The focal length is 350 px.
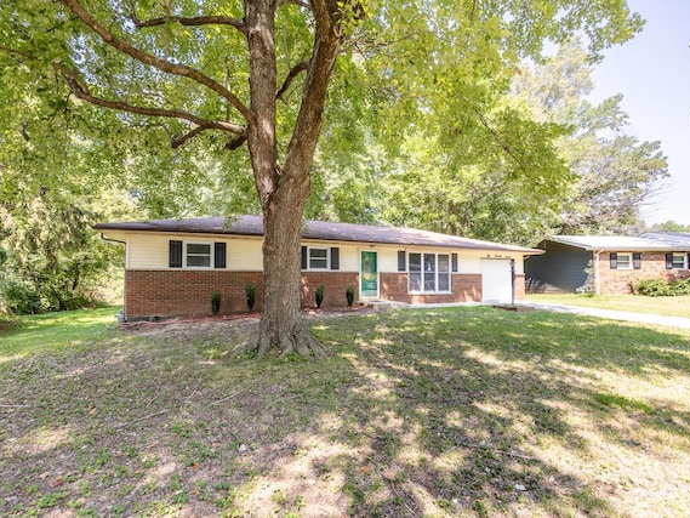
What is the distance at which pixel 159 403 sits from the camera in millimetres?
4038

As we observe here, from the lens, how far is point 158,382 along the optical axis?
184 inches

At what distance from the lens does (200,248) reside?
10.8m

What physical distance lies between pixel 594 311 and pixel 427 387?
37.9ft

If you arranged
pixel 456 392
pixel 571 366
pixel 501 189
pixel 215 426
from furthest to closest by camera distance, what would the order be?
pixel 501 189 > pixel 571 366 > pixel 456 392 > pixel 215 426

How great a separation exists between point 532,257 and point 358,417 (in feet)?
80.6

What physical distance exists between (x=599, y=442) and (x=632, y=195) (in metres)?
29.4

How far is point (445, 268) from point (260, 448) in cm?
1371

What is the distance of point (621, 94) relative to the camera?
86.6ft

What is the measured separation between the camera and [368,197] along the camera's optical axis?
23.9m

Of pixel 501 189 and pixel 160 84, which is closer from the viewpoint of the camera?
pixel 160 84

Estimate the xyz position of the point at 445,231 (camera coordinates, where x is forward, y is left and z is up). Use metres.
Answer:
(25.36, -7.21, 2.01)

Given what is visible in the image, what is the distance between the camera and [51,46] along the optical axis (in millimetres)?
4004

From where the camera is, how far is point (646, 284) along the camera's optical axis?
792 inches

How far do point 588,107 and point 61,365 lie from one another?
35.1 m

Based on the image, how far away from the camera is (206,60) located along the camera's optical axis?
7.86 metres

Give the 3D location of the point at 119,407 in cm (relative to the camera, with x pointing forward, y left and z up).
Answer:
(395, 267, -175)

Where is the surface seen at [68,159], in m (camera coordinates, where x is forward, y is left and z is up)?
(6.74, 5.63, 2.02)

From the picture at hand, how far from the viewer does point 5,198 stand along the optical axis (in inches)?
310

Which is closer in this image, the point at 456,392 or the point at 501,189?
the point at 456,392

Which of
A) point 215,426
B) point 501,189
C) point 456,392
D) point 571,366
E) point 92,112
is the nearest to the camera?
point 215,426

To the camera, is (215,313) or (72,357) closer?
(72,357)

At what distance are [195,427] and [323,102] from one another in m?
4.82
